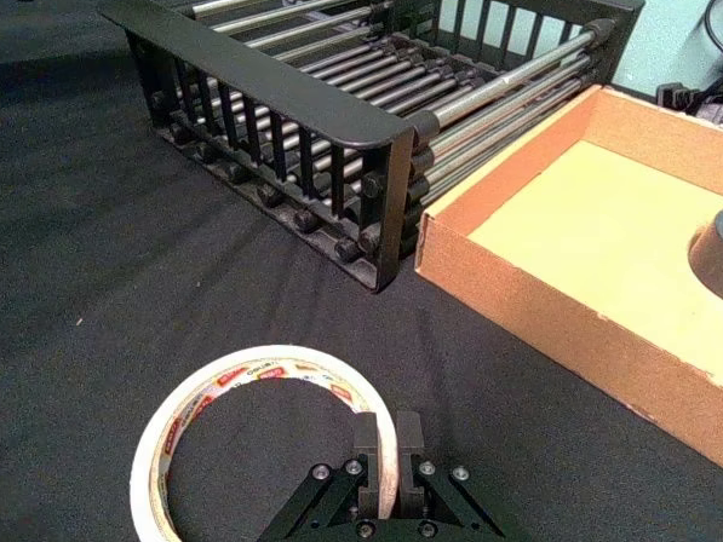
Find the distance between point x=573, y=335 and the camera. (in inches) Approx. 7.7 inches
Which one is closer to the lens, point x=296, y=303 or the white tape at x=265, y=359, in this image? The white tape at x=265, y=359
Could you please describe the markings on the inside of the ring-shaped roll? The inner side has repeated red labels and dark printed lettering on a pale background.
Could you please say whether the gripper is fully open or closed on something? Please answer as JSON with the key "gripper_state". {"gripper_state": "closed on something"}
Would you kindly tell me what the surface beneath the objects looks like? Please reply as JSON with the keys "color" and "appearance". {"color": "black", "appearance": "flat, matte, cloth-like"}
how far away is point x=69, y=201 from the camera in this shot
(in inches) Approx. 11.2 inches
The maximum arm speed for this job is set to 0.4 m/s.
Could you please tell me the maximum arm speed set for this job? 0.4 m/s
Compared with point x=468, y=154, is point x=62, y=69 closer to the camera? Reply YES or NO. NO
